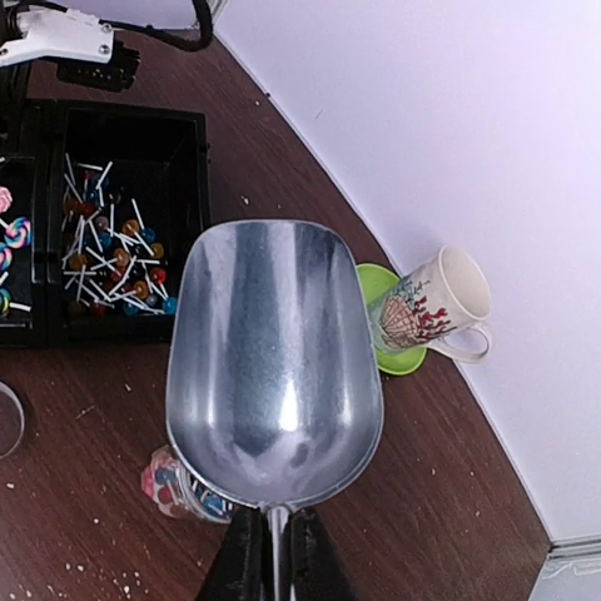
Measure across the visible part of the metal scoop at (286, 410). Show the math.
True size ≈ 6.0 cm
Edge pixels: (167, 410), (382, 410)
Size in the image = 382 - 167 = 215 px
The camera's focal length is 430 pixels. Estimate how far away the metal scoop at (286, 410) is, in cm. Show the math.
Distance = focal length * true size / size in the image = 430 * 6.0 / 215 = 12.0 cm
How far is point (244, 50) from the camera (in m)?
0.67
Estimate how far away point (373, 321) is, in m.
0.50
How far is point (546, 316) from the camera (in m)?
0.49
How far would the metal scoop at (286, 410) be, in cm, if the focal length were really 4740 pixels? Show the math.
Distance = focal length * true size / size in the image = 4740 * 6.0 / 215 = 132.3 cm
